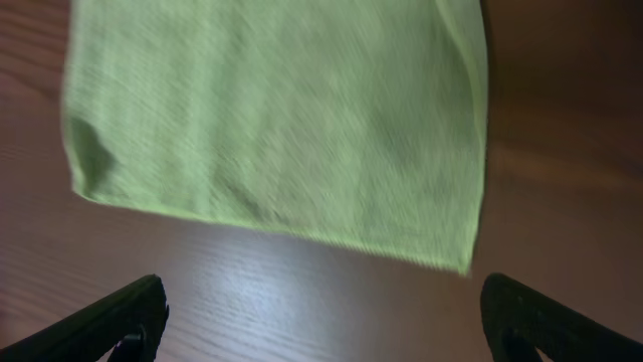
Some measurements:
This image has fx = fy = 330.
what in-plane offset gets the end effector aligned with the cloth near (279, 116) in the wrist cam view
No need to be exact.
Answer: left: 3 centimetres, then up: 2 centimetres
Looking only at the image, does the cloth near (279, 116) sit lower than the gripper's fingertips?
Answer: no
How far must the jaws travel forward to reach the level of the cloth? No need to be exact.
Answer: around 14 centimetres
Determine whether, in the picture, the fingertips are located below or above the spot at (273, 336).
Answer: above
